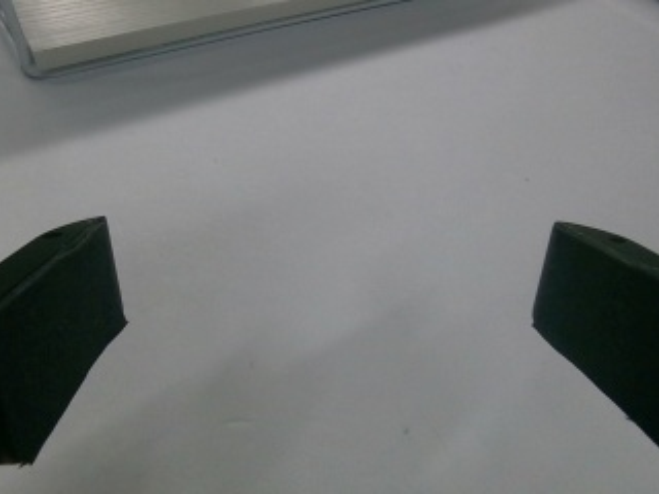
What's the camera's distance to the point at (x=462, y=453)?
That's 127 mm.
Need the camera-distance difference: the point at (x=431, y=114) minus the point at (x=52, y=52).
Close to 44 mm.
Could you work out the distance between the point at (x=54, y=295) and the point at (x=462, y=453)?
112 mm or so.
Along the viewing direction, how far away is the point at (x=478, y=190)?
200 mm, roughly.
the point at (x=54, y=295) vs the point at (x=291, y=371), which is further away
The point at (x=291, y=371) is further away.
